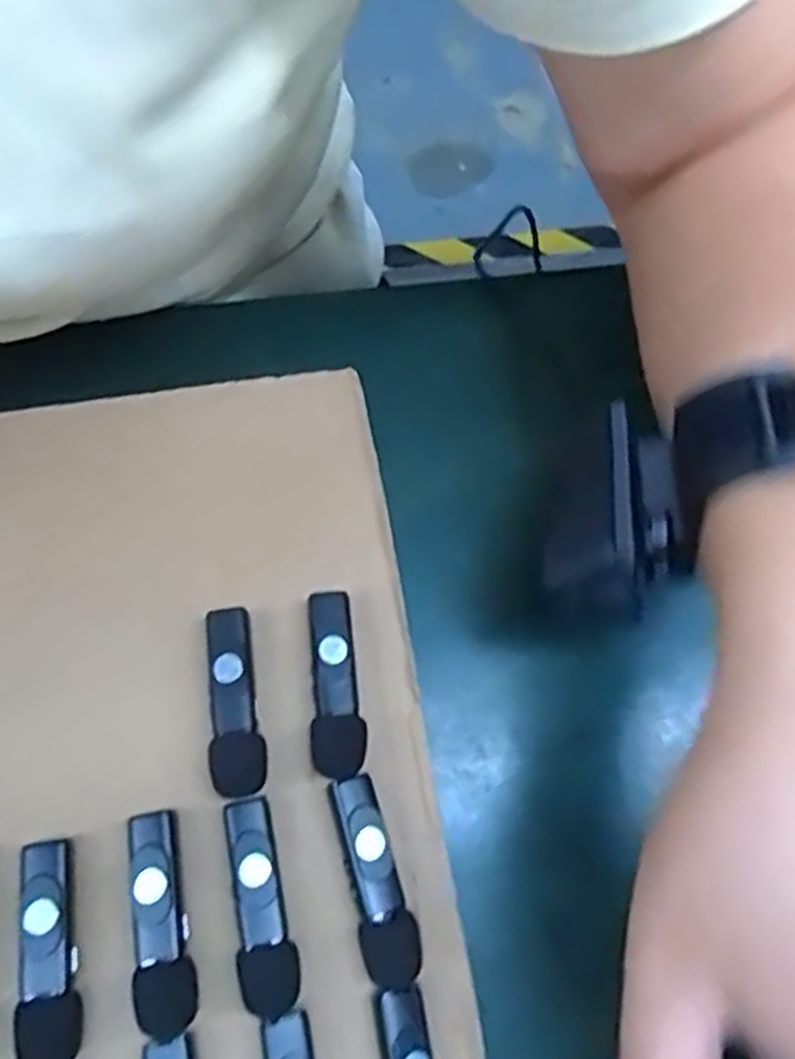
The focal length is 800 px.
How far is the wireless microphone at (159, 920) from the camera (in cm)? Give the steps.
Edges: (141, 815), (171, 1045)
True size parallel to the image plane ≈ 7.6 cm
Apparent size = √((171 - 141)² + (1045 - 815)²) = 232 px
Depth = focal length × true size / apparent size = 800 × 7.6 / 232 = 26.2 cm
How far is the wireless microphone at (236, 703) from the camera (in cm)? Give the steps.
Edges: (235, 608), (239, 798)
True size parallel to the image plane ≈ 6.8 cm
Apparent size = √((239 - 235)² + (798 - 608)²) = 190 px
Depth = focal length × true size / apparent size = 800 × 6.8 / 190 = 28.6 cm
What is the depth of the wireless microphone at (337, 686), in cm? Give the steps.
Edges: (336, 591), (340, 782)
True size parallel to the image plane ≈ 6.9 cm
Apparent size = √((340 - 336)² + (782 - 591)²) = 191 px
Depth = focal length × true size / apparent size = 800 × 6.9 / 191 = 28.9 cm
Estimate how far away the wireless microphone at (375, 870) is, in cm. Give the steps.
Edges: (353, 777), (401, 990)
True size parallel to the image plane ≈ 7.3 cm
Apparent size = √((401 - 353)² + (990 - 777)²) = 218 px
Depth = focal length × true size / apparent size = 800 × 7.3 / 218 = 26.8 cm
